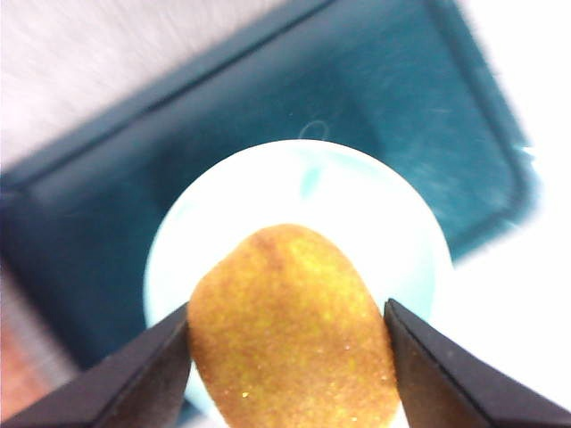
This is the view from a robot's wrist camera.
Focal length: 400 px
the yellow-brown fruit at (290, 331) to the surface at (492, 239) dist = 17.0 cm
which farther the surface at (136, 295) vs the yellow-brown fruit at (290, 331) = the surface at (136, 295)
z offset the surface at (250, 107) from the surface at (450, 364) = 13.1 cm
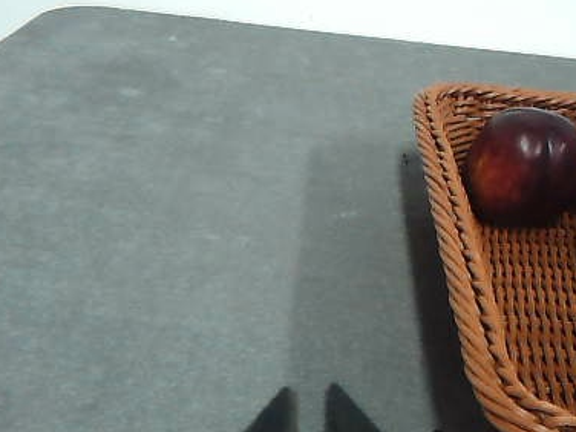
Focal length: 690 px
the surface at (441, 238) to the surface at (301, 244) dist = 10.9 cm
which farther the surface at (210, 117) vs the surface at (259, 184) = the surface at (210, 117)
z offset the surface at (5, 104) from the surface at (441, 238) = 21.6 cm
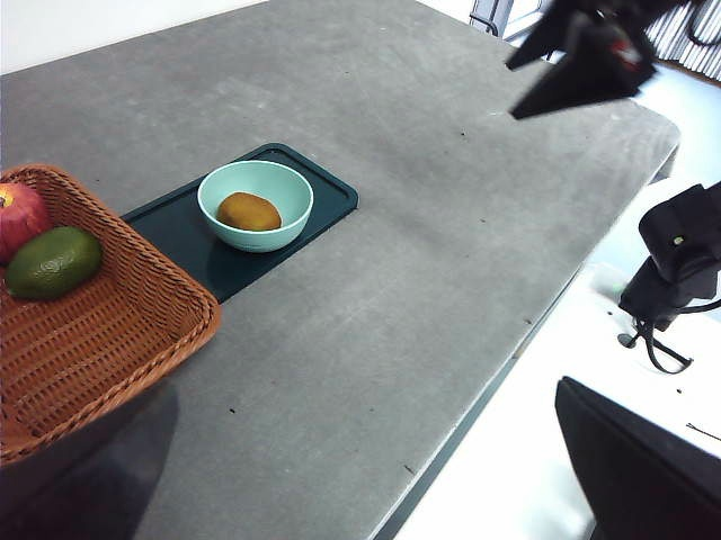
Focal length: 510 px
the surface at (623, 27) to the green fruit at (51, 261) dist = 49.0 cm
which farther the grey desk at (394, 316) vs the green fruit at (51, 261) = the grey desk
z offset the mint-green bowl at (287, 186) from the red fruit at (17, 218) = 13.7 cm
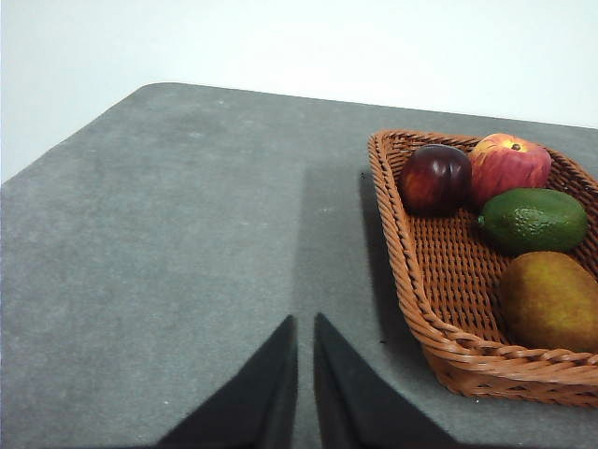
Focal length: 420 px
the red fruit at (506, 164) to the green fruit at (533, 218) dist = 6.0 cm
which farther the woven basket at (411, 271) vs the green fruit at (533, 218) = the green fruit
